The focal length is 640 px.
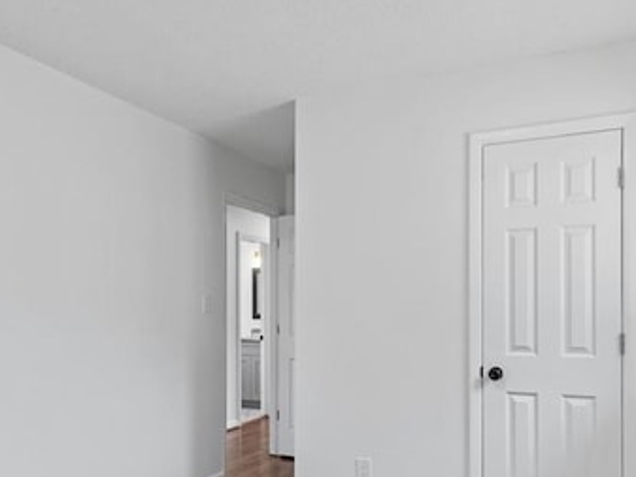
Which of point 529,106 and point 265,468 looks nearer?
point 529,106

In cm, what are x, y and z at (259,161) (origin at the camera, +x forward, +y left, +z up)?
(511, 46, 59)

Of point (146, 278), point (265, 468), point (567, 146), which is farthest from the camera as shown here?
point (265, 468)

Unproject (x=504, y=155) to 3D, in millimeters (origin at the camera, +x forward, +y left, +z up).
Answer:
(3082, -884, 386)

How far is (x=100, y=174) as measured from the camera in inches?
138

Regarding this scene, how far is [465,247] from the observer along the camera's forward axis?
312 centimetres

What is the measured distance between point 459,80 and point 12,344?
8.06ft

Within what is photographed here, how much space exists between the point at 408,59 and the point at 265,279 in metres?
4.02

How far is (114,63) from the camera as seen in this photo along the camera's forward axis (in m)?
3.19

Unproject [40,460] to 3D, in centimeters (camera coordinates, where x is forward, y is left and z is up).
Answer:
(301, 133, -107)

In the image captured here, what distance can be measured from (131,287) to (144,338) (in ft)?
1.06

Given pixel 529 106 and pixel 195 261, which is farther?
pixel 195 261

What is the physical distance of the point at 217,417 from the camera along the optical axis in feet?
14.4

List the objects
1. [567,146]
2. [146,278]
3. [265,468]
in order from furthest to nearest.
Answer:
[265,468] > [146,278] > [567,146]

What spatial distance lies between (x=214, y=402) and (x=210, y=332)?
1.59ft

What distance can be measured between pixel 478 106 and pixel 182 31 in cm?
142

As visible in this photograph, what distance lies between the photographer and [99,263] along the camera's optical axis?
3450 mm

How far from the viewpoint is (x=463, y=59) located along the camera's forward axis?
3.12 m

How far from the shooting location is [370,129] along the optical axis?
343cm

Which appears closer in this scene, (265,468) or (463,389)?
(463,389)

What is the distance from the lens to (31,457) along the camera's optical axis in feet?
9.72

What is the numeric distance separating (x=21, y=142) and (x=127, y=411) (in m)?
1.55

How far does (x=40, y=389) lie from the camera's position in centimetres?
304
